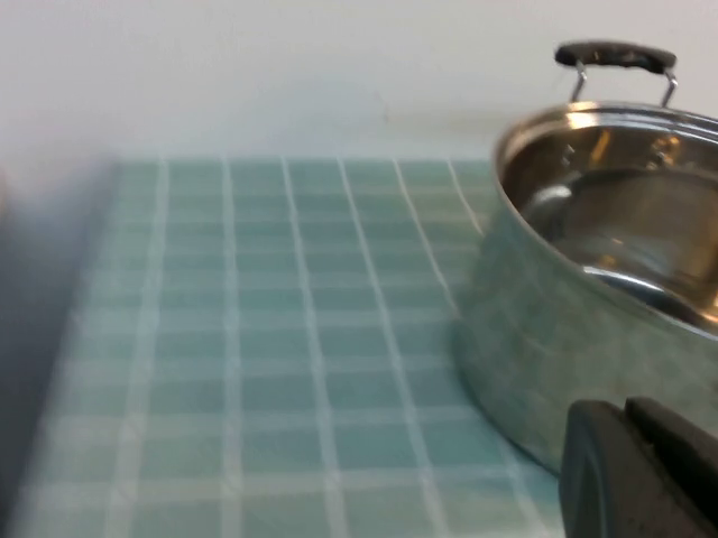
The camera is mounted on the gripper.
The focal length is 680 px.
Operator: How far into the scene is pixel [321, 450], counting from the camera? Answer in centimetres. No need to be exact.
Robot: 37 centimetres
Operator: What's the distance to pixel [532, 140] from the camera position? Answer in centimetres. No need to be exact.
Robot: 43 centimetres
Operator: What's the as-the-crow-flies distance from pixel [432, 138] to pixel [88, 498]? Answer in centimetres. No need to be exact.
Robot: 46 centimetres
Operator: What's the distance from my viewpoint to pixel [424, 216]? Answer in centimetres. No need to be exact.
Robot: 60 centimetres
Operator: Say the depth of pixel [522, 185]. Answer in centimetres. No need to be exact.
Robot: 44 centimetres
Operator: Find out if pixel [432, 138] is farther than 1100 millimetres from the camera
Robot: Nope
